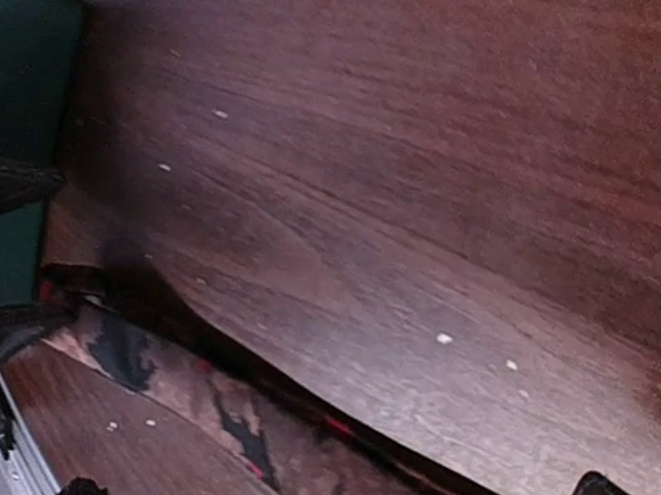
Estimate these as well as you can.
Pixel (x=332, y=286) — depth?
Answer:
The camera is 178 millimeters from pixel (x=332, y=286).
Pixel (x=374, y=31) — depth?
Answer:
The camera is 164 millimeters from pixel (x=374, y=31).
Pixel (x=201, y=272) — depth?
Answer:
The camera is 227 millimeters from pixel (x=201, y=272).
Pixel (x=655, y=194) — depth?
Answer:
The camera is 110 millimeters from pixel (x=655, y=194).
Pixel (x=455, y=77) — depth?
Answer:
The camera is 145 millimeters from pixel (x=455, y=77).
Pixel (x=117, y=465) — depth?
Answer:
The camera is 298 millimeters from pixel (x=117, y=465).
